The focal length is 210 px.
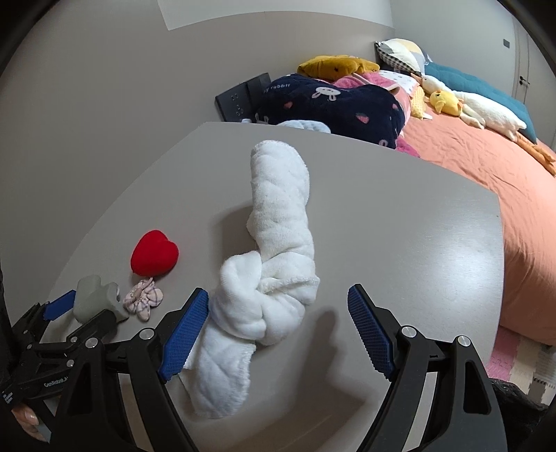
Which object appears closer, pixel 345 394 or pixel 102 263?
pixel 345 394

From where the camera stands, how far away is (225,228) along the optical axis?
0.614ft

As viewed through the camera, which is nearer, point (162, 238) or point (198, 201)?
point (162, 238)

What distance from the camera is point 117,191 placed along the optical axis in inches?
11.08

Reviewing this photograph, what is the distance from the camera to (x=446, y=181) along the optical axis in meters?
0.164

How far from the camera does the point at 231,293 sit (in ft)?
0.318

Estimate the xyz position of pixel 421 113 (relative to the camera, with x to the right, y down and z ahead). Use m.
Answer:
(0.692, -0.580, 0.735)

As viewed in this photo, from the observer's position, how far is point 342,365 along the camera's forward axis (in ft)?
0.344

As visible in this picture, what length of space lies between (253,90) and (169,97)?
20.7cm

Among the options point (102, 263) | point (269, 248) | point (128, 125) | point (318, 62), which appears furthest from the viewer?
point (318, 62)

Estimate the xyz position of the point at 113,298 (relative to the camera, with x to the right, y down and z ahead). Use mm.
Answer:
(-146, 57, 141)

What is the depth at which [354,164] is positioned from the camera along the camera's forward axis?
0.660ft

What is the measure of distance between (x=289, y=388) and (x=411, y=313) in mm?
90

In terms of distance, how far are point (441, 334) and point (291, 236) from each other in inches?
4.71

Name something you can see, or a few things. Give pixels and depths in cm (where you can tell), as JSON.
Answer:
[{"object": "black socket panel", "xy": [239, 101], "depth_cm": 39.9}, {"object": "heart", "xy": [154, 254], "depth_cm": 15.8}, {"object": "navy blanket", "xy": [333, 101], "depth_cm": 30.7}, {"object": "orange sheet", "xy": [486, 173]}, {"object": "patterned floor mat", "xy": [518, 358]}, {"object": "knotted white towel", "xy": [270, 277], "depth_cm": 10.8}]

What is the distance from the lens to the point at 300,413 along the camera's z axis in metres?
0.092

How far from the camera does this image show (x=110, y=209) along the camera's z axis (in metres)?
0.270

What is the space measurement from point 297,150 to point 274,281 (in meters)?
0.176
